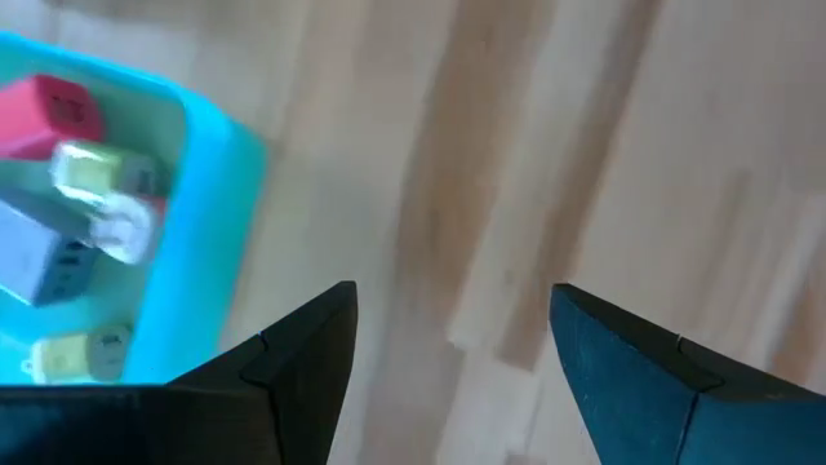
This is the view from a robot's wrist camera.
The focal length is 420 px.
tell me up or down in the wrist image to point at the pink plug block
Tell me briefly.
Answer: Move the hand up.
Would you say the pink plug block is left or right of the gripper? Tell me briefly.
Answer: From what I can see, left.
